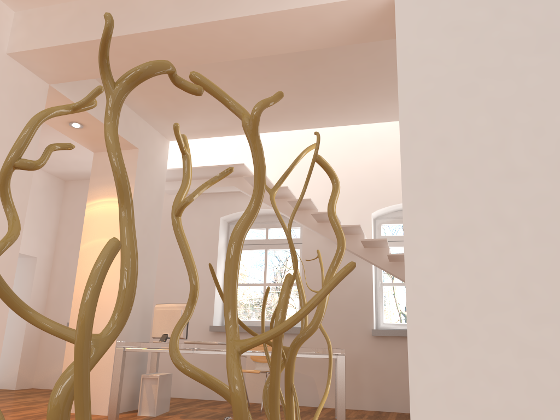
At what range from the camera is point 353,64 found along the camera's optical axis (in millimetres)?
4678

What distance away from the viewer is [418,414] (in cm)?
26

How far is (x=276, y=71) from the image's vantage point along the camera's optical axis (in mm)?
4833

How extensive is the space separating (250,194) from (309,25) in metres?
3.42

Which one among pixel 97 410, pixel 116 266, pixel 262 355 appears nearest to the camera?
pixel 262 355

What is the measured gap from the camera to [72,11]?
3892 mm

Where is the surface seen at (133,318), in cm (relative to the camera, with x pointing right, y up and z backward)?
(-169, -124, -559)

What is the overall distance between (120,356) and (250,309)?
177 inches

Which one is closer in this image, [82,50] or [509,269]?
[509,269]

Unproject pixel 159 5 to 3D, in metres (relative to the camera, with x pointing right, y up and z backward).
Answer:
(-0.91, 1.55, -3.67)

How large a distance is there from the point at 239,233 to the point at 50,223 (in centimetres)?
837

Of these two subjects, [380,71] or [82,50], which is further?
[380,71]

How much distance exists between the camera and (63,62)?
4072 millimetres

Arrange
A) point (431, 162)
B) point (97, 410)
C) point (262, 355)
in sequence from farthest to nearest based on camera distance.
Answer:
point (97, 410) → point (262, 355) → point (431, 162)

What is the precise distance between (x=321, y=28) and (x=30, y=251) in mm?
6189

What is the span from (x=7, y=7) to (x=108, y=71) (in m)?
4.36

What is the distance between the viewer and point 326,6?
3300 millimetres

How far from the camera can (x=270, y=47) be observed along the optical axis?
12.4 ft

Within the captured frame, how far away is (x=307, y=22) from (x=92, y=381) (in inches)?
167

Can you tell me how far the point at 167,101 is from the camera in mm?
5523

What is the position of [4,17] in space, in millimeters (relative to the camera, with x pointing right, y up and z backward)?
(-2255, 1571, -3964)

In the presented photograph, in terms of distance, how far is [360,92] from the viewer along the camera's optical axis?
5.18 m

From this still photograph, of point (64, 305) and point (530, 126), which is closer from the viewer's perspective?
point (530, 126)
